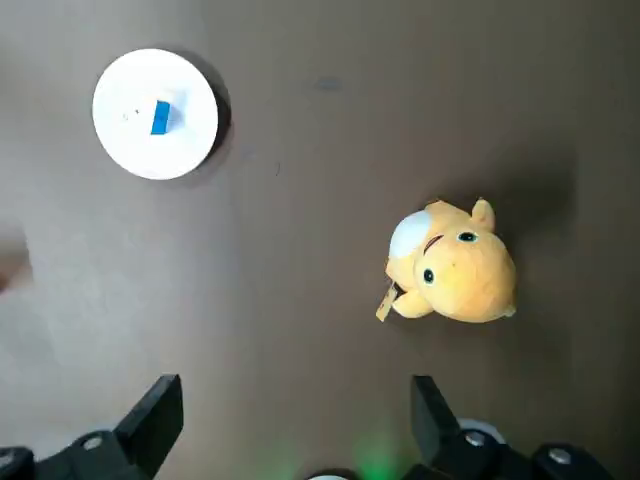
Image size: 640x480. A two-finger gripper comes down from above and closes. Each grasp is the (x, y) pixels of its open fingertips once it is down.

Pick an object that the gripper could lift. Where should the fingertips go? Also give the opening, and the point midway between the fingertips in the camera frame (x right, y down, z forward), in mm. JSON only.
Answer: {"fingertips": [[143, 140], [153, 91]], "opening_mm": 72, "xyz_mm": [-254, -184, 564]}

